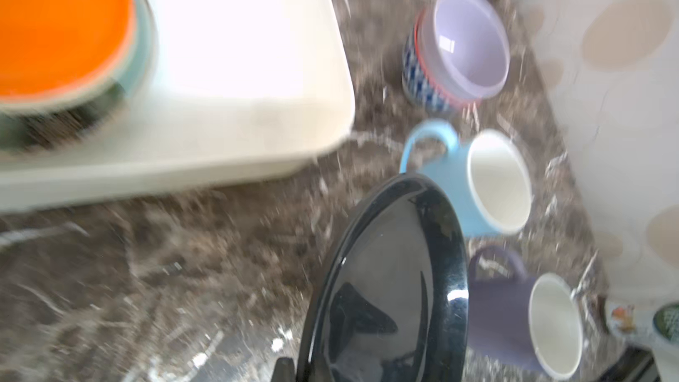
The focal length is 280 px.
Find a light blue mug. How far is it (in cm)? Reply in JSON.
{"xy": [461, 181], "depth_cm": 22.9}
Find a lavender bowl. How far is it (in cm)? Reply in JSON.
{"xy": [470, 43], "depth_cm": 34.3}
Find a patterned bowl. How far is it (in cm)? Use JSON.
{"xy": [420, 77], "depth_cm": 31.1}
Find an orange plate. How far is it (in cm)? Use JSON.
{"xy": [12, 29], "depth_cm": 17.3}
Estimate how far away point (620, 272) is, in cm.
52.7
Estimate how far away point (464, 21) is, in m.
0.332
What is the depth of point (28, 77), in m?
0.172
